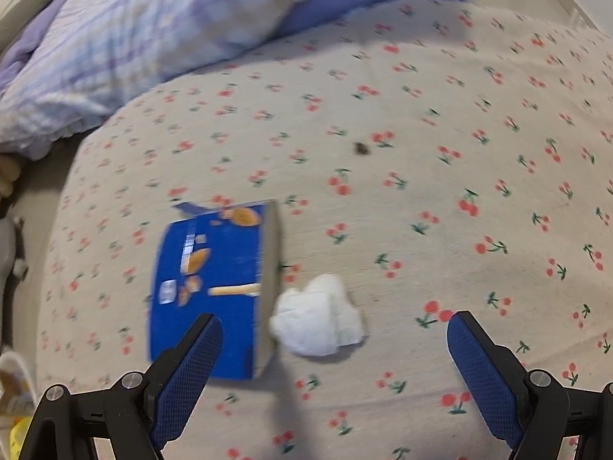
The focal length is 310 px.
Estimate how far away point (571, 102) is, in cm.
18.6
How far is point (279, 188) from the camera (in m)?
0.190
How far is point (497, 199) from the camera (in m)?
0.163
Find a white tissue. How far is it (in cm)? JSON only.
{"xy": [313, 321], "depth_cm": 13.5}
